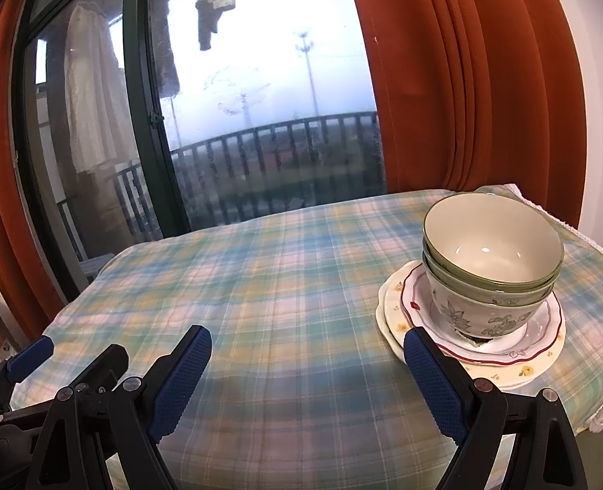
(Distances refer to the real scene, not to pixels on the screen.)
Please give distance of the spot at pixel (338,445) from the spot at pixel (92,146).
131.1 cm
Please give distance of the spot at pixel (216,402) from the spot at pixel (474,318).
23.7 cm
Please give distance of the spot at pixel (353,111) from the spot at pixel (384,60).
21.4 cm
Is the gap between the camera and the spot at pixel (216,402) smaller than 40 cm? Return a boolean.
true
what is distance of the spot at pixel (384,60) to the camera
51.7 cm
